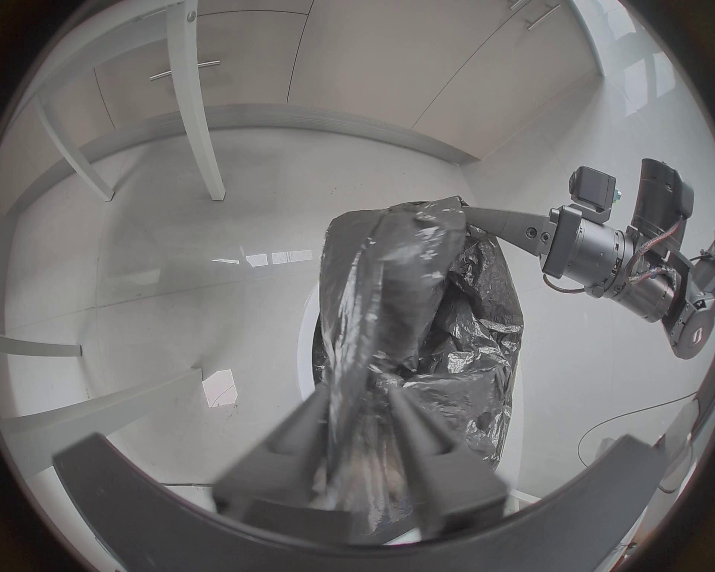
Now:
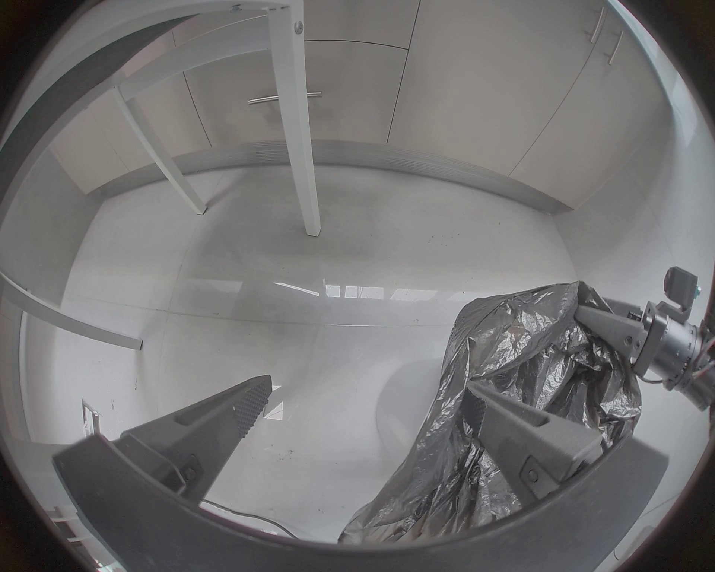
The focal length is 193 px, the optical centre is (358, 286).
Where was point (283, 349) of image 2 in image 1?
[206, 312]
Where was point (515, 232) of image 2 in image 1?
[420, 181]
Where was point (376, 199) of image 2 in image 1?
[280, 157]
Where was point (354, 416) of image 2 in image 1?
[283, 359]
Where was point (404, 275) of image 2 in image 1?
[310, 225]
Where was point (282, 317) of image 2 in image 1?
[200, 283]
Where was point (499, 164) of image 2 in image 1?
[401, 118]
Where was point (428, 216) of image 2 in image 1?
[331, 170]
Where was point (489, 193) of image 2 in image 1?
[395, 146]
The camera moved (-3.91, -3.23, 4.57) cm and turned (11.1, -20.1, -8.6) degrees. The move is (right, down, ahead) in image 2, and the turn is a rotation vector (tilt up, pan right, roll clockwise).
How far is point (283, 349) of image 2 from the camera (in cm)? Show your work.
Match in image 1: (206, 312)
Lens distortion: too large to triangulate
Estimated depth ≈ 31.9 cm
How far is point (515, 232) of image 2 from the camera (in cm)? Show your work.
Match in image 1: (420, 181)
Lens distortion: too large to triangulate
Estimated depth ≈ 50.6 cm
